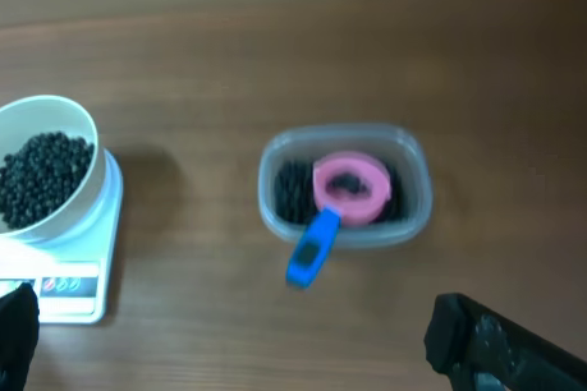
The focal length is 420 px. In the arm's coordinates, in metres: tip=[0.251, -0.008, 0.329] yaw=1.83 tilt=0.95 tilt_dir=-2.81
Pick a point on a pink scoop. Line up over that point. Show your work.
Pink scoop: at (360, 210)
Going straight down, the gripper lands at: (279, 376)
Gap right in the picture ≈ 0.083 m
Gap up in the picture ≈ 0.136 m
Picture right, in the arm's axes = (cos(yaw), sin(yaw)) = (cos(1.83), sin(1.83)) = (-0.256, 0.967)
Picture up, in the arm's axes = (-sin(yaw), cos(yaw)) = (-0.967, -0.256)
Move = gap right × picture right + gap up × picture up = 0.083 × (-0.256, 0.967) + 0.136 × (-0.967, -0.256) = (-0.153, 0.045) m
Goal = tip + move = (0.251, -0.008) + (-0.153, 0.045) = (0.098, 0.037) m
Length of the move = √((-0.153)² + 0.045²) = 0.159 m
Already lined up (within 0.02 m)? 0.159 ≥ 0.02, so no
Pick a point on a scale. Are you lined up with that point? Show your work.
Scale: at (63, 265)
Going straight down, the gripper lands at: (279, 376)
Gap right in the picture ≈ -0.230 m
Gap up in the picture ≈ 0.107 m
Picture right, in the arm's axes = (cos(yaw), sin(yaw)) = (cos(1.83), sin(1.83)) = (-0.256, 0.967)
Picture up, in the arm's axes = (-sin(yaw), cos(yaw)) = (-0.967, -0.256)
Move = gap right × picture right + gap up × picture up = -0.230 × (-0.256, 0.967) + 0.107 × (-0.967, -0.256) = (-0.045, -0.250) m
Goal = tip + move = (0.251, -0.008) + (-0.045, -0.250) = (0.206, -0.258) m
Length of the move = √((-0.045)² + (-0.250)²) = 0.254 m
Lined up (within 0.02 m)? 0.254 ≥ 0.02, so no
